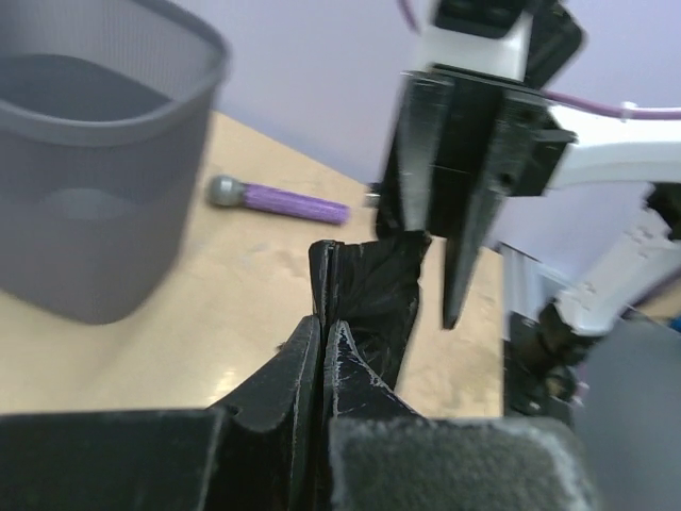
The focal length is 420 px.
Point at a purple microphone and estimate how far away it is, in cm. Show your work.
Location: (282, 198)
Edges: (208, 189), (348, 210)
Size in pixels = √((348 − 208)² + (210 − 189)²) = 142 px
Real size ≈ 23.9 cm
Distance = focal length × real size / size in pixels = 420 × 23.9 / 142 = 70.7 cm
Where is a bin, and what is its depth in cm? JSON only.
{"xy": [84, 213], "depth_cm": 34.6}
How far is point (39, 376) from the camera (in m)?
0.43
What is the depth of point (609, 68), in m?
0.65
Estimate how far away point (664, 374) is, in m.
0.82
